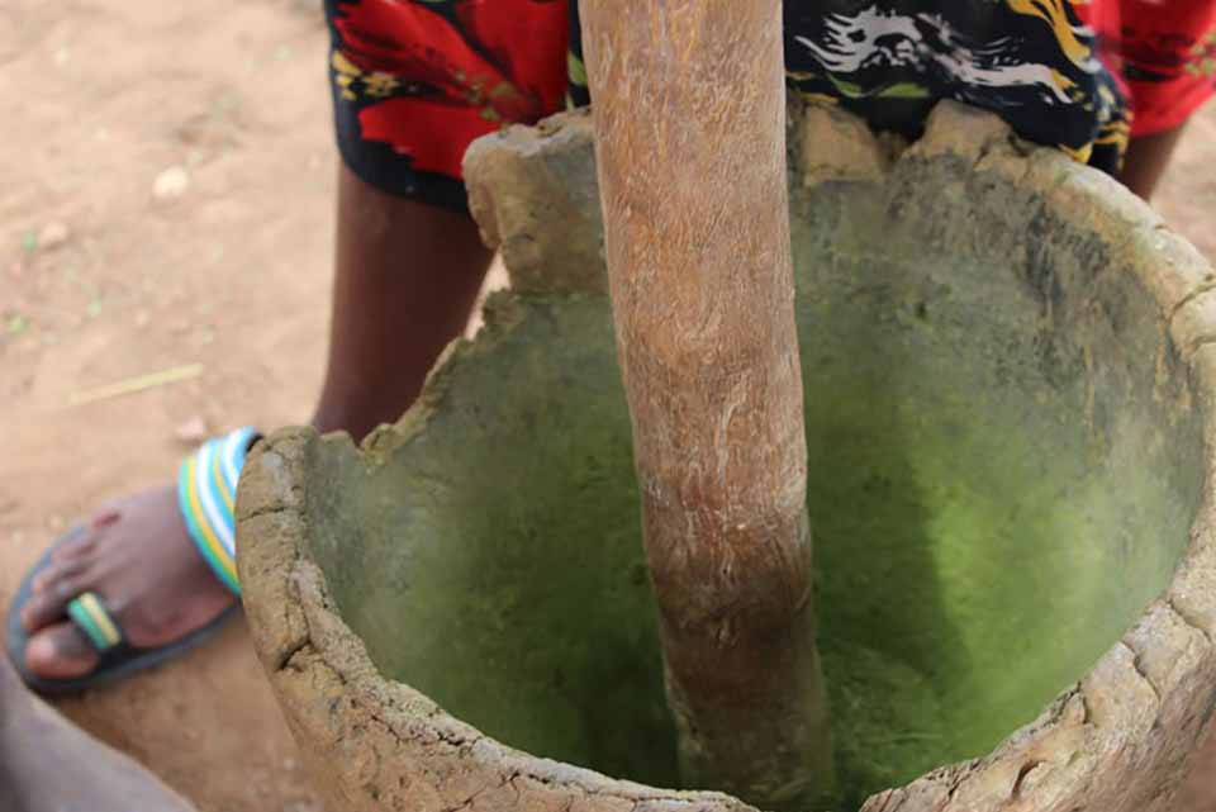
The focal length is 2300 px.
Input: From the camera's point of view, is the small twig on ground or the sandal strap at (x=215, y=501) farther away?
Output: small twig on ground
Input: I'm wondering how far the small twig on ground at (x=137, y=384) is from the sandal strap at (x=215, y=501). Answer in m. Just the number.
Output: 0.23
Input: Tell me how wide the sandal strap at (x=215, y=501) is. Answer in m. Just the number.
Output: 0.03
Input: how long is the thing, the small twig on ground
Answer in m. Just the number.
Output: 0.09
